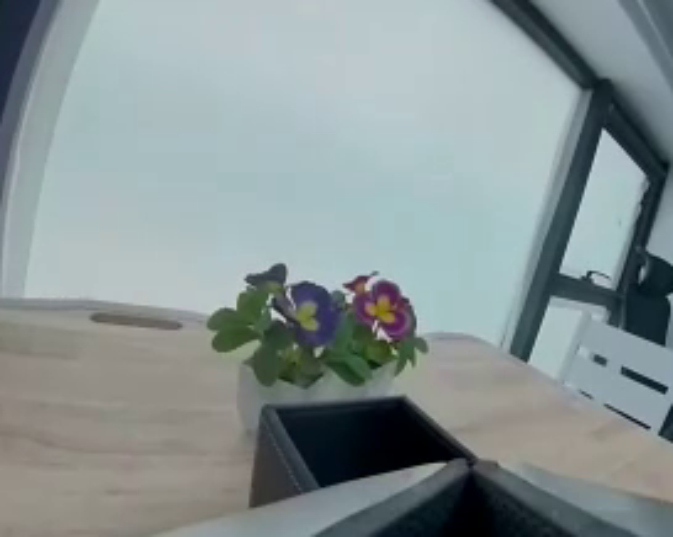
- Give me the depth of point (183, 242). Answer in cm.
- 86.2 cm
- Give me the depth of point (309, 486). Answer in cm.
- 13.7 cm
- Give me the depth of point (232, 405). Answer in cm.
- 37.4 cm
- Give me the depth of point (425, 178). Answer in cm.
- 105.2 cm
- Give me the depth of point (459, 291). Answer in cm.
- 122.6 cm
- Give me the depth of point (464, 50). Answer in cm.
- 97.9 cm
